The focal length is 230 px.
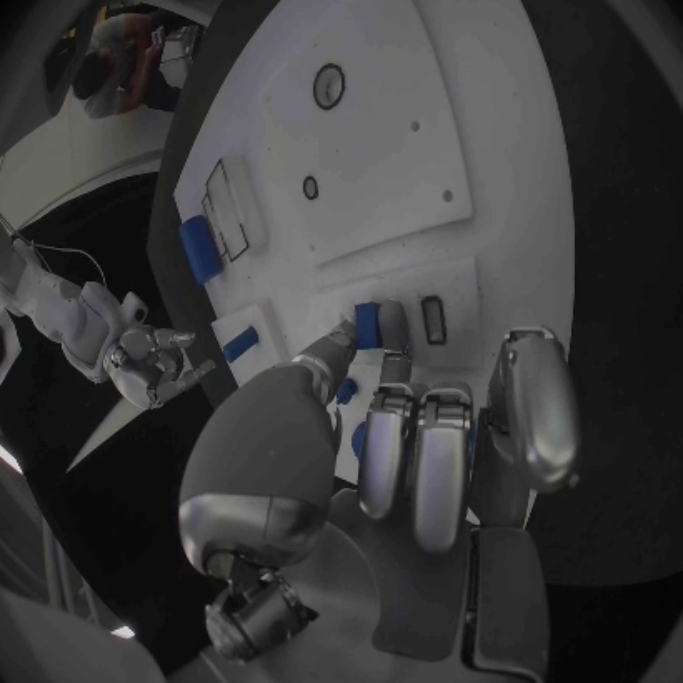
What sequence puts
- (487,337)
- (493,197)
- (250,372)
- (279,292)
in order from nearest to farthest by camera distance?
(493,197) < (487,337) < (279,292) < (250,372)

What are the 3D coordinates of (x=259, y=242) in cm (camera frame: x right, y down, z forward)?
(-6.9, -6.7, 18.0)

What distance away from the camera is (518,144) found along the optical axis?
0.227ft

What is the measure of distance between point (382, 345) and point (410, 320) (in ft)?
0.07

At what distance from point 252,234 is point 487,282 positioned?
0.563ft

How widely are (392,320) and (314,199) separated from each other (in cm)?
7.9

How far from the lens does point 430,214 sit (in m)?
0.10

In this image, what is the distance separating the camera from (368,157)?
0.11 meters

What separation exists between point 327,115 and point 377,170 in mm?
42

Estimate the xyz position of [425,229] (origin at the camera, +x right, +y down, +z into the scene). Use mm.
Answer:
(45, -49, 113)

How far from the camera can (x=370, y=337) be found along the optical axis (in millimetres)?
133

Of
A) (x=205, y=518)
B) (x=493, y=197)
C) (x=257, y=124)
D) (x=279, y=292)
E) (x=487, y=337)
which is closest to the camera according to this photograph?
(x=205, y=518)

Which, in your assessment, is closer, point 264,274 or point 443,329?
point 443,329

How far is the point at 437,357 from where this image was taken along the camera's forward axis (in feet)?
0.43

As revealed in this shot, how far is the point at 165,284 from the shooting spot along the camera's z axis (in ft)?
1.58

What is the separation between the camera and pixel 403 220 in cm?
11.0

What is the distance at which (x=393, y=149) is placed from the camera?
0.319 feet

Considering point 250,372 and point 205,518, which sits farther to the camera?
point 250,372

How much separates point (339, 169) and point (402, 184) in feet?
0.13

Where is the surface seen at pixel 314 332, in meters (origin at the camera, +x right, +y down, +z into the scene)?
(-0.024, -0.007, 0.199)

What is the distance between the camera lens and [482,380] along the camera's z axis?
0.12 meters

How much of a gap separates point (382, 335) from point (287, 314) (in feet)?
0.36

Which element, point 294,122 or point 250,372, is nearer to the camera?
point 294,122
